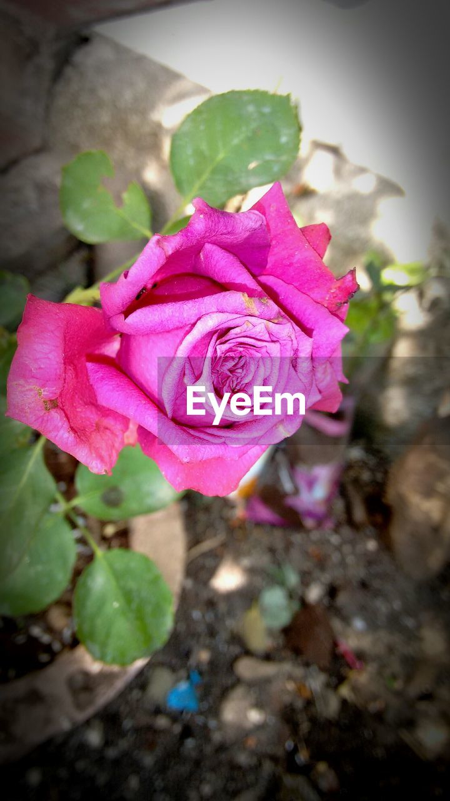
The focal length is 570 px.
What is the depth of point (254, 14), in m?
0.255
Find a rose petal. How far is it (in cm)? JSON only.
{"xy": [64, 381], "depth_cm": 14.1}
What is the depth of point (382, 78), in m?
0.295
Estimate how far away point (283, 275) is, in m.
0.156
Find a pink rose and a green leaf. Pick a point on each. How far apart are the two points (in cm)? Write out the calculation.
Pink rose: at (190, 340), depth ≈ 13.5 cm
Green leaf: at (235, 145), depth ≈ 20.3 cm
Difference across the image ≈ 7.7 cm
Depth difference = 20.3 - 13.5 = 6.8 cm
Total distance = √(difference across the image² + depth difference²) = √(7.7² + 6.8²) = 10.3 cm
